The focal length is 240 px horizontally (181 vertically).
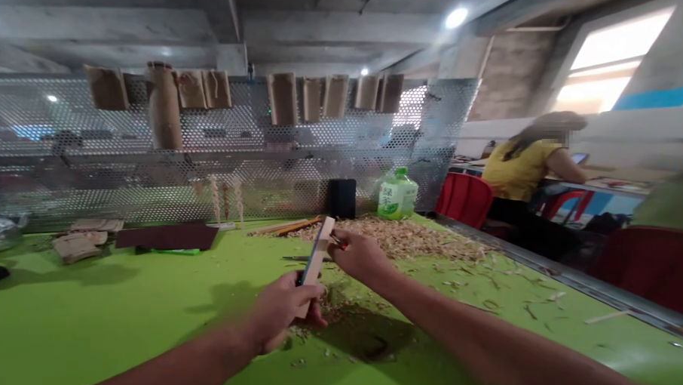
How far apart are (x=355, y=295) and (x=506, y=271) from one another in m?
0.32

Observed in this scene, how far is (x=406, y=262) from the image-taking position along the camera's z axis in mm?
530

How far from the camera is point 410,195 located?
0.77 m

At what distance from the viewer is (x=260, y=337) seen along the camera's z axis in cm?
21.3

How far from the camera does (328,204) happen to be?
2.556 ft

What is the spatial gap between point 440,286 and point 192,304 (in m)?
0.43

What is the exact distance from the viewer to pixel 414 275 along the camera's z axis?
0.48 metres

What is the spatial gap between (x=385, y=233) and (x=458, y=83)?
57.7 cm

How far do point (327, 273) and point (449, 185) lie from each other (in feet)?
5.49

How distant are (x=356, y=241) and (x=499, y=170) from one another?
1.78 metres

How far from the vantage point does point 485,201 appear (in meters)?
1.73

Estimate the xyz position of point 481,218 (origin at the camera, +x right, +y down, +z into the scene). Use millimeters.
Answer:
(869, 233, 1768)

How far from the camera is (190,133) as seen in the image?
6564 mm

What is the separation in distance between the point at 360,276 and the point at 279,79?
59.6 centimetres

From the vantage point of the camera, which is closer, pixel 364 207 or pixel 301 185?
pixel 301 185

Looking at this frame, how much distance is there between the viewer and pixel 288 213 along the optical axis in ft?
2.57

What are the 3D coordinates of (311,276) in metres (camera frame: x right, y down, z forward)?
(-0.040, 0.153, 0.317)

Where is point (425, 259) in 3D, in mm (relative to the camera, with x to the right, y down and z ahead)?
(177, 193, 553)

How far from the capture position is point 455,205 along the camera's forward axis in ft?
6.16
